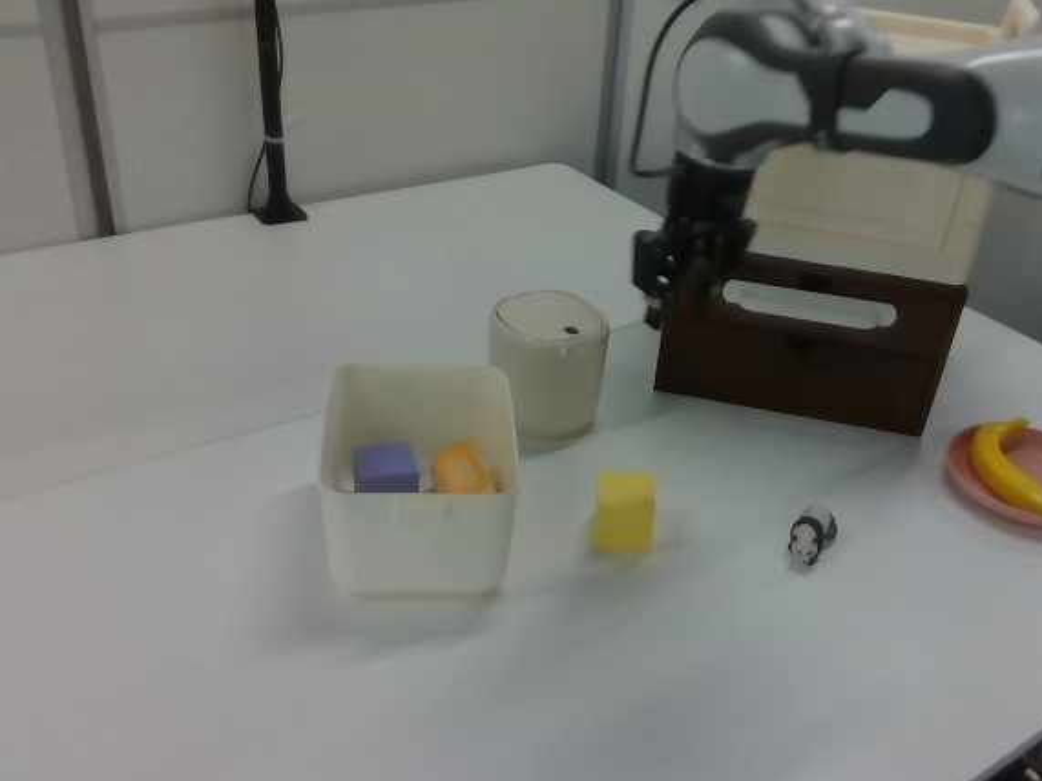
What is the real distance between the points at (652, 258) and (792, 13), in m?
0.240
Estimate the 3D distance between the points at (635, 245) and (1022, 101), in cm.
40.5
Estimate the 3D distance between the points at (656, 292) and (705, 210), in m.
0.097
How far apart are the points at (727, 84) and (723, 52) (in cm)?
2.3
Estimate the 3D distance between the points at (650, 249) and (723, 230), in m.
0.089
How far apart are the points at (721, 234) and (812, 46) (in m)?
0.246
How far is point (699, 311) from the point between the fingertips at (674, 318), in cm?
2.8
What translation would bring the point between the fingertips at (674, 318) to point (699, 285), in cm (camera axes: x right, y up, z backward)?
2.5, 3.2, 0.2
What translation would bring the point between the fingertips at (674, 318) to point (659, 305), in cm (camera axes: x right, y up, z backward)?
-1.7, 0.8, 3.8
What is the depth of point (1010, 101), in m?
0.674
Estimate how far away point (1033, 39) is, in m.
0.687
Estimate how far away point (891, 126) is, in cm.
71.5
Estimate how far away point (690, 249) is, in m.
1.020
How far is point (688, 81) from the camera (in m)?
0.812
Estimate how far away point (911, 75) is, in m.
0.699
